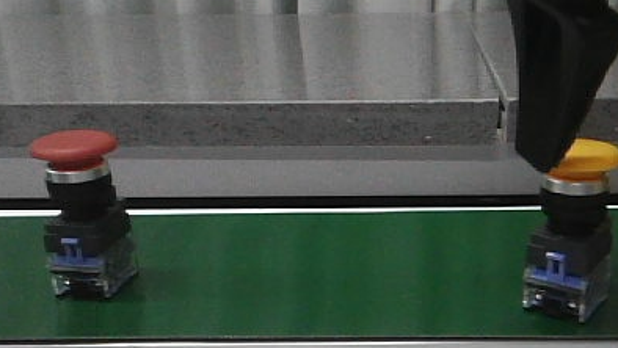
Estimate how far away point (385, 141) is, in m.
0.662
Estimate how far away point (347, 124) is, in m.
0.649
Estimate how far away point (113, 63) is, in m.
1.291
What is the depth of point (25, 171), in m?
0.696
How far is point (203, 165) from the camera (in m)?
0.686
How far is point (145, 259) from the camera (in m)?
0.417
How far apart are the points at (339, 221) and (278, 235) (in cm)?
4.0
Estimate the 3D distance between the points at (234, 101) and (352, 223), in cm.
24.5
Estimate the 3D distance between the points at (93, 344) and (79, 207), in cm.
7.1
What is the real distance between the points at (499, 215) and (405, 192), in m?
0.243
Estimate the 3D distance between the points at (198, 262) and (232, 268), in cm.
2.2
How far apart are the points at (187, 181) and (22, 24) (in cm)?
79.6
